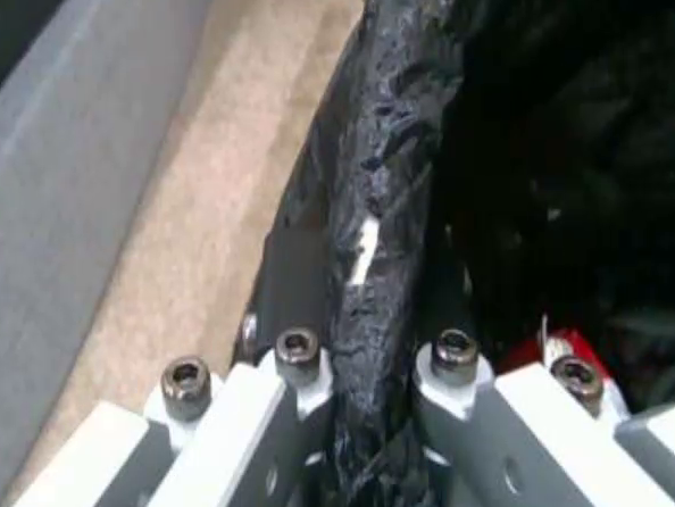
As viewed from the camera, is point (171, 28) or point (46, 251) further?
point (171, 28)

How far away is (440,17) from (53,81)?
19.01 inches

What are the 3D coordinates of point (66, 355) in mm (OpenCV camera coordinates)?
(-264, 74, 527)

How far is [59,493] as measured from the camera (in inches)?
2.86

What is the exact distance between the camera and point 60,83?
498mm

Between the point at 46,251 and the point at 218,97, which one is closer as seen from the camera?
the point at 46,251

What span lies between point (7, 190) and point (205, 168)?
0.238 metres

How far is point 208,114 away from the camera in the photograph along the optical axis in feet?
2.296

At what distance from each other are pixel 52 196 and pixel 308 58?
0.354 meters

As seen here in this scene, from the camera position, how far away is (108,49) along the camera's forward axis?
1.854ft

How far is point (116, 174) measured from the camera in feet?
1.916

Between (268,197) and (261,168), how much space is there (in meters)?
0.035

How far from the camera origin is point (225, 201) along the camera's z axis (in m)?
0.618

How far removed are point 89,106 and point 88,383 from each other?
0.675 feet

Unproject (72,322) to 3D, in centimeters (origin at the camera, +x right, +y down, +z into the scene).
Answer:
(-26.1, 5.0, 53.1)

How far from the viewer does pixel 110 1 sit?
56.6 cm

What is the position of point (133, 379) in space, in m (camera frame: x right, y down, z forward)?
(-0.195, 0.089, 0.522)

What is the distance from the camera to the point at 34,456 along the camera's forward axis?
0.498 m

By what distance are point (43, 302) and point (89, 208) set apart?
0.086m

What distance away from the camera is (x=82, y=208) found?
1.751 feet
